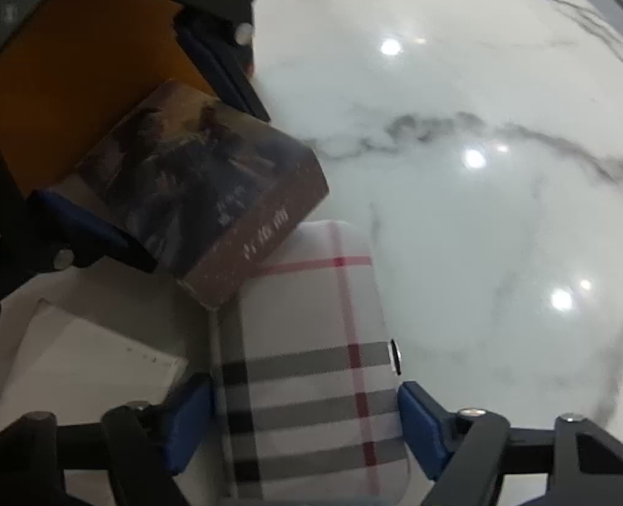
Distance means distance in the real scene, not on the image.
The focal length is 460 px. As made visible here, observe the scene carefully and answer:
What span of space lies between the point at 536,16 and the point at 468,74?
86mm

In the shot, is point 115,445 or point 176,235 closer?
point 115,445

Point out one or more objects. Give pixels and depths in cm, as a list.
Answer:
- counter (529, 210): 17.4 cm
- plaid case (315, 369): 12.2 cm

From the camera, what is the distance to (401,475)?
0.111 meters

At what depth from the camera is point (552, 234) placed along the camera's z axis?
0.171 metres

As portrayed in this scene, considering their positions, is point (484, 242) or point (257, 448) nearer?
point (257, 448)

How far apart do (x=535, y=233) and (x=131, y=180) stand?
0.502ft

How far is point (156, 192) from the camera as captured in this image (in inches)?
5.39

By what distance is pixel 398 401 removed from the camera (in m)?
0.119

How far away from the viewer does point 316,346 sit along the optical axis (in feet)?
0.409

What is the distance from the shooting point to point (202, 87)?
0.590ft

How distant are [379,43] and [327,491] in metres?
0.193

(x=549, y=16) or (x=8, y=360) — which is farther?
(x=549, y=16)

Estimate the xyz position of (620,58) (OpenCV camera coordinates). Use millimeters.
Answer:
(192, -125, 220)

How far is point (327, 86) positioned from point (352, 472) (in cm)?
15.4

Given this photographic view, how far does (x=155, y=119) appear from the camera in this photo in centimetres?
15.4

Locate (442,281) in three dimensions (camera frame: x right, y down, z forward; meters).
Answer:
(0.047, 0.010, 0.161)

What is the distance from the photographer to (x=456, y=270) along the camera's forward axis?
0.163 m
